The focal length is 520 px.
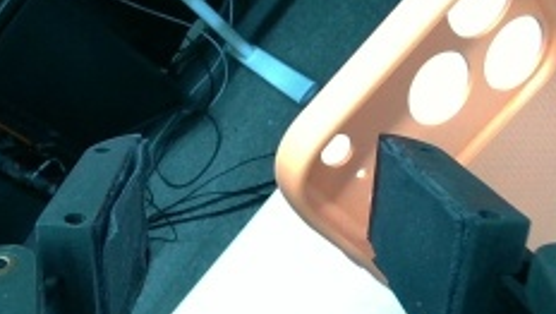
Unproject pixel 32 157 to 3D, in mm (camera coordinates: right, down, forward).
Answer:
(-781, -1, 1585)

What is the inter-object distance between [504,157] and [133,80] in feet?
4.992

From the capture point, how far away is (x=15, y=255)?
7.1 cm

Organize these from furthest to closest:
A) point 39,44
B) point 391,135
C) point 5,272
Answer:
1. point 39,44
2. point 391,135
3. point 5,272

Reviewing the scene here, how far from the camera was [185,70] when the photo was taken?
186.4cm

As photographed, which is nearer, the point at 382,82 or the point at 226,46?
the point at 382,82

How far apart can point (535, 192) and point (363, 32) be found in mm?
1280

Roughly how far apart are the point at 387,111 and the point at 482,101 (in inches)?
1.51

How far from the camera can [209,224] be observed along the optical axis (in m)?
1.388

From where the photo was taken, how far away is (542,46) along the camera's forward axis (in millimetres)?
127

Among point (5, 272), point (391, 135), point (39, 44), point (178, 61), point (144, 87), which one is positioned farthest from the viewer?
point (178, 61)

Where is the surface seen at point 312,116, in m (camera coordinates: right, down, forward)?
(0.007, -0.008, 0.104)

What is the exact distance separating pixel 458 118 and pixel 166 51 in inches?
68.95

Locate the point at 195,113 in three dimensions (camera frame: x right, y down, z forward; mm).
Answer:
(-274, -141, 1698)

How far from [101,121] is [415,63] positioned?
65.42 inches

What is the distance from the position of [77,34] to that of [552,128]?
4.743ft

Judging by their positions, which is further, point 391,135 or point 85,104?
point 85,104

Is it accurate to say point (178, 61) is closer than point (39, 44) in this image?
No

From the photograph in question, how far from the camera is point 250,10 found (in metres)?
1.802

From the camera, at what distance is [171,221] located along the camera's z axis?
1500 mm

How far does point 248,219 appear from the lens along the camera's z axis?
1.302 metres

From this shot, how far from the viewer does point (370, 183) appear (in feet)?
0.353

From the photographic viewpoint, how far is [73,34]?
55.00 inches
